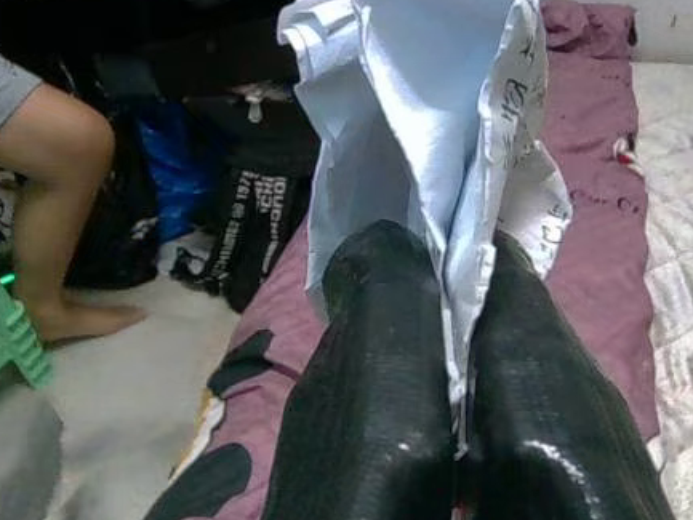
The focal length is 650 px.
(1) How much distance separates the camera from the point at (18, 496)?
Solution: 1.022 m
(2) Estimate the true distance between the point at (36, 400) and the point at (252, 194).
Solution: 0.512 m
(3) what is distance of the point at (36, 400) to the camera
Solution: 1.170 m
(4) closer one? the point at (252, 194) / the point at (642, 373)
Solution: the point at (642, 373)
(5) Tell me which of the point at (640, 28) and the point at (26, 183) is more distant from the lens.
Solution: the point at (640, 28)
